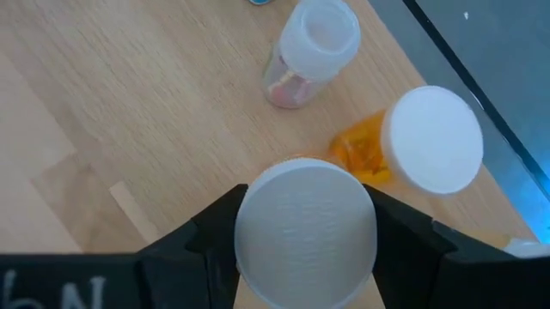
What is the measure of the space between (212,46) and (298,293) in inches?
5.57

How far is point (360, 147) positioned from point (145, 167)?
0.383 feet

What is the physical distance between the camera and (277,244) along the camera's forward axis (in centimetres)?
8.3

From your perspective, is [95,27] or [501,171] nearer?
[95,27]

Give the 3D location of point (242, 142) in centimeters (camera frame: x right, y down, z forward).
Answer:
(-1.9, -0.6, 16.2)

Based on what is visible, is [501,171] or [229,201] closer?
[229,201]

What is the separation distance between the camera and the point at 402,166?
0.109 meters

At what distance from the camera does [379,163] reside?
119 millimetres

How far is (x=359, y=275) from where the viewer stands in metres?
0.085

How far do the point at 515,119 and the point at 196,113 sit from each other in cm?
200.5

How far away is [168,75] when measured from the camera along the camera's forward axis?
157 mm

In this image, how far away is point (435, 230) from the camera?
71mm

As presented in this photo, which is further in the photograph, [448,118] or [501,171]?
[501,171]

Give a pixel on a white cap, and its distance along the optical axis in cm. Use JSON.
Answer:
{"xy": [305, 224], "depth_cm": 8.4}

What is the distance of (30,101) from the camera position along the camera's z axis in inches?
10.59

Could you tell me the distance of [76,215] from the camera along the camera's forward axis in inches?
10.35

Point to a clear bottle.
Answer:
(309, 51)

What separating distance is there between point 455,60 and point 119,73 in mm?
1818

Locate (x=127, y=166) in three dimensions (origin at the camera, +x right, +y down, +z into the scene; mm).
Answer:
(-77, 8, 146)
